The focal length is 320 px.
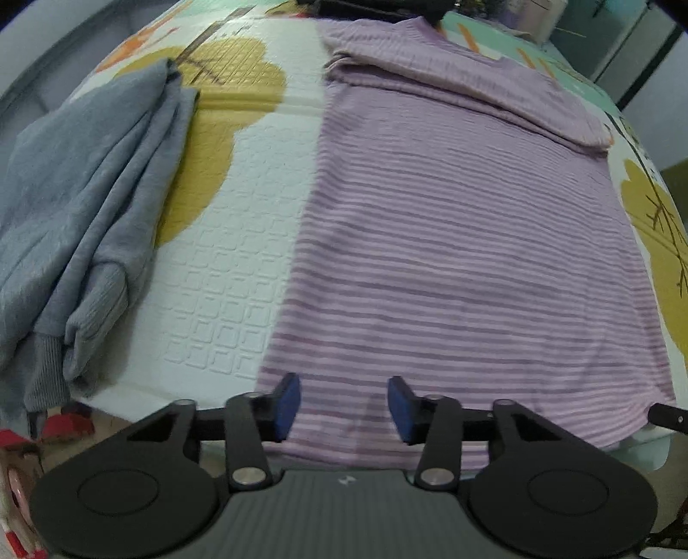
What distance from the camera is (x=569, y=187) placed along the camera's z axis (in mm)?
290

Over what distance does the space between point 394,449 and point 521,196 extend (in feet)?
0.845

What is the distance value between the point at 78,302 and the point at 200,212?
116 millimetres

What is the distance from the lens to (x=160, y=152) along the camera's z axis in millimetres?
201

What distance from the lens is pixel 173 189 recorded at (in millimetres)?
228

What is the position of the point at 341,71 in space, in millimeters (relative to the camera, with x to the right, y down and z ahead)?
(-5, -256, 289)

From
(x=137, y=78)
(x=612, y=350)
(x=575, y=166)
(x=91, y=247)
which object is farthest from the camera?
(x=575, y=166)

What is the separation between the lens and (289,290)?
201 millimetres

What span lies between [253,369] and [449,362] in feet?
0.419

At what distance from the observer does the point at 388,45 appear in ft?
1.106

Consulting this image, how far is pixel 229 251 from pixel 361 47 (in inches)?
11.83

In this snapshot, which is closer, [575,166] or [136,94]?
[136,94]

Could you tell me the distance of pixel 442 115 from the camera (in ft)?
0.981

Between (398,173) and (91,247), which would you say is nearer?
(91,247)

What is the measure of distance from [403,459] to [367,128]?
0.274 m

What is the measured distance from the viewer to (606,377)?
21.6 cm

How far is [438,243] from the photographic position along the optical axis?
237mm

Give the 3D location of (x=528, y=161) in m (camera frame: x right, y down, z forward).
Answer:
(0.202, -0.156, 0.290)

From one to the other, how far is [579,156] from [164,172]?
19.56 inches

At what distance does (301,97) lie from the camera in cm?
28.2

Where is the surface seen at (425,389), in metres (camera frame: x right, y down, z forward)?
(0.052, 0.056, 0.198)

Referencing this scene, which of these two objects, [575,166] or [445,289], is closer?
[445,289]

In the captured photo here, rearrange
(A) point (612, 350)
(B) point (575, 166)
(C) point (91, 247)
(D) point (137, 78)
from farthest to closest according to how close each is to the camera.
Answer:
1. (B) point (575, 166)
2. (A) point (612, 350)
3. (D) point (137, 78)
4. (C) point (91, 247)
